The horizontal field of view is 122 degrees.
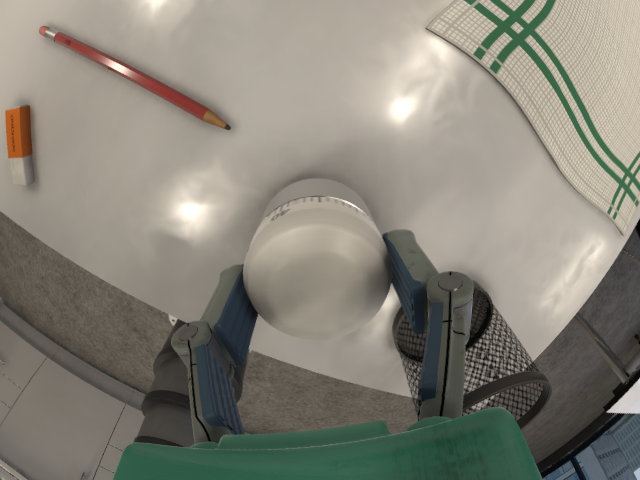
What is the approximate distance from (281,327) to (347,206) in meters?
0.058

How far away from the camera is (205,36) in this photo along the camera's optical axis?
0.129 meters

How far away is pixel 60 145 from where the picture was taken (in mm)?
148

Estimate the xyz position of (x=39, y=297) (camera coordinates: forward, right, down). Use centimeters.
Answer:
(116.2, -160.7, 32.9)

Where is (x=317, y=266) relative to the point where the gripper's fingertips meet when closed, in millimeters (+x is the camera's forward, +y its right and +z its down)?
(-18, 0, -8)

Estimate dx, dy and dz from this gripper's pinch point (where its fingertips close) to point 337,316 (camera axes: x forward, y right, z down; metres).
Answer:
(-0.008, 0.007, 0.013)

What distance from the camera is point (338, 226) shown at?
0.346 feet

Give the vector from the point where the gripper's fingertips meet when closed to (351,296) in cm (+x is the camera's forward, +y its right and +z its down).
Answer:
(-1.2, 1.3, 0.4)

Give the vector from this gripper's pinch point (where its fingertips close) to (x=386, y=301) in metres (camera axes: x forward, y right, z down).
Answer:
(0.079, 0.047, 0.026)

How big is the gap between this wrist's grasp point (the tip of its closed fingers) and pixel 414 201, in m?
0.085

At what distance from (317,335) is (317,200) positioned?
0.057 metres

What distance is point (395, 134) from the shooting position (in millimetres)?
156

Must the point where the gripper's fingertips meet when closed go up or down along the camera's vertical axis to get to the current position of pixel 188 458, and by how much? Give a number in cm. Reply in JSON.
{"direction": "down", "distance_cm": 1.9}

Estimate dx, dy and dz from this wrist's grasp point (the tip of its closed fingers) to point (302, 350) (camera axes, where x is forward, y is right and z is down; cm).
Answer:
(9.9, -1.3, 6.9)

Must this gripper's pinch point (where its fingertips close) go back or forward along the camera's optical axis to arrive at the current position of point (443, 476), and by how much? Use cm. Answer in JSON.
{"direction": "back", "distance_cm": 9.7}

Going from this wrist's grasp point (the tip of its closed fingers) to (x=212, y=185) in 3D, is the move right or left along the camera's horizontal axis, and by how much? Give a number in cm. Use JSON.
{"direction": "left", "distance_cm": 6.3}

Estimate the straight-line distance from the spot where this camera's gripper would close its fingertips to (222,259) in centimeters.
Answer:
8.9

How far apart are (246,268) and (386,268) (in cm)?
5.4

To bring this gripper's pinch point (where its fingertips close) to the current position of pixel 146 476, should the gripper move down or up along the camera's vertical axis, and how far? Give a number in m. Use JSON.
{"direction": "down", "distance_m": 0.023}

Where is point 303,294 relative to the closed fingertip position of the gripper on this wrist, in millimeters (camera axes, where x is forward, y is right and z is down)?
(-13, -6, 3)
